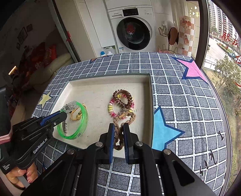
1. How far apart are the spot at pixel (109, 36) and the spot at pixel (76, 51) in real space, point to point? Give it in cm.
54
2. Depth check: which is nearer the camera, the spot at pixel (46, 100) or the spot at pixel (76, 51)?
spot at pixel (46, 100)
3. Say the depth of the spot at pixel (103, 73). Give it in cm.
34
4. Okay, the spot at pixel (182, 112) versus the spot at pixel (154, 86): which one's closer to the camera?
spot at pixel (182, 112)
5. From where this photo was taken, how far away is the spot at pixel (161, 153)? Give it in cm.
6
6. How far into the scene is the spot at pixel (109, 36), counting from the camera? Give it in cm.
111
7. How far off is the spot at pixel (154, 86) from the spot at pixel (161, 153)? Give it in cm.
21
